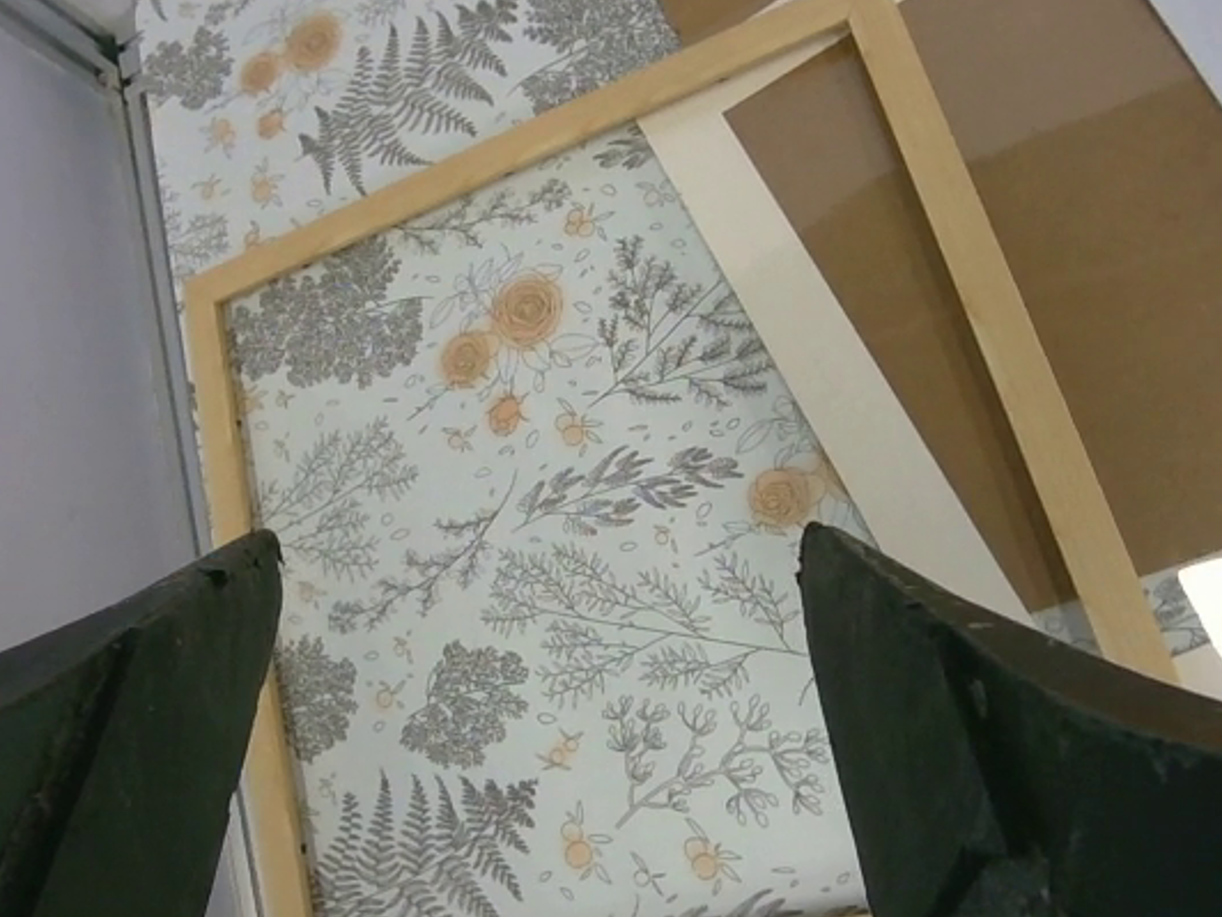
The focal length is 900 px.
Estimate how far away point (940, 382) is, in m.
0.385
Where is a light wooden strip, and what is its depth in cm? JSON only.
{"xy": [772, 33], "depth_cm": 42.5}
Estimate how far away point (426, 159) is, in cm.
50.5
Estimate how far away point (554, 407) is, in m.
0.450
